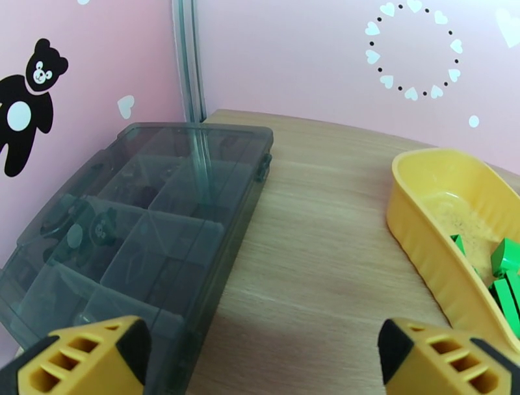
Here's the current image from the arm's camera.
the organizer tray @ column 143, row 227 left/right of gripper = left
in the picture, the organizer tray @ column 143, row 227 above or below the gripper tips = above
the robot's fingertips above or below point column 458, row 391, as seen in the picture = above
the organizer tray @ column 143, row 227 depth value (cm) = 18.8
